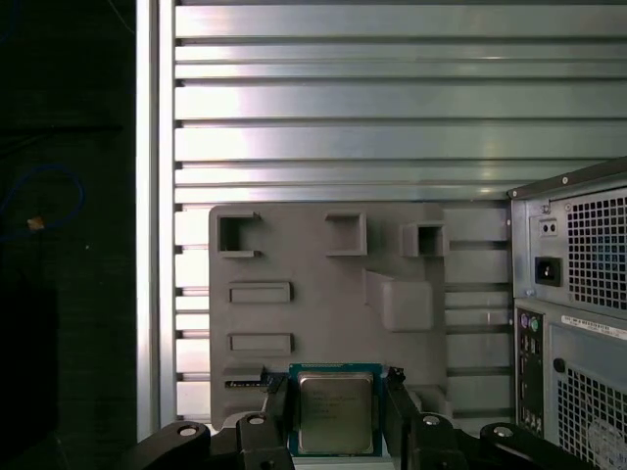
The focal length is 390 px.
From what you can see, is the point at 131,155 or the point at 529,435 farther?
the point at 131,155

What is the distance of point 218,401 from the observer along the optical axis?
0.357 metres

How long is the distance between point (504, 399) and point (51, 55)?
1.521 meters

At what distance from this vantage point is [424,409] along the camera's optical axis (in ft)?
1.125

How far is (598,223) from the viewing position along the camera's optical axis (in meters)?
0.272

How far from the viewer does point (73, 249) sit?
121.3cm

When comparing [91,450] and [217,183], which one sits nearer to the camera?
[217,183]

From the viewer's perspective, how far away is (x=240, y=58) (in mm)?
373

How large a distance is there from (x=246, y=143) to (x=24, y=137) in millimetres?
1217

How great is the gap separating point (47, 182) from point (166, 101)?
43.33 inches

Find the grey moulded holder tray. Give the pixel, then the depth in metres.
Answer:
(313, 265), 0.360 metres

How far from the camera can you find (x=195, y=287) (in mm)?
369

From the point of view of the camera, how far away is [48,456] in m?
1.201

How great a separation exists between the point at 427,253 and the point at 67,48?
1.390m

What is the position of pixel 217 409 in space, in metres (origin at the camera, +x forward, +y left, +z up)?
(0.356, 0.087, -0.157)

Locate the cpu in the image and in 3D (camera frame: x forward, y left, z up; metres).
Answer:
(335, 420), at (0.151, -0.009, -0.070)

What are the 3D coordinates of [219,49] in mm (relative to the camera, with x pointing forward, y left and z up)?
(373, 89, 185)

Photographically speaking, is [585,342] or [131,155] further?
[131,155]

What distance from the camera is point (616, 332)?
0.776ft
